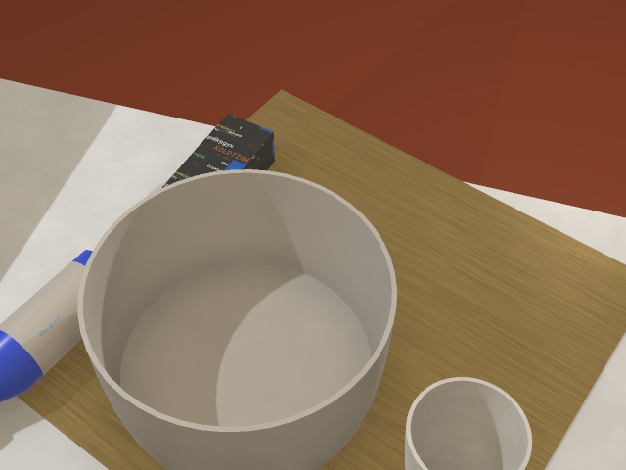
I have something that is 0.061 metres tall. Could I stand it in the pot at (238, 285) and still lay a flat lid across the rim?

yes

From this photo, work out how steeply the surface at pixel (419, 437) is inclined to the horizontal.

83 deg

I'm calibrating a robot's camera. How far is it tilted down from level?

51 deg

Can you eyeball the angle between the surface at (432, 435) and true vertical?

7 deg

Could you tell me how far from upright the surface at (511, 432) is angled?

5 deg

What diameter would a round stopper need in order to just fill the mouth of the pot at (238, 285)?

0.212 metres

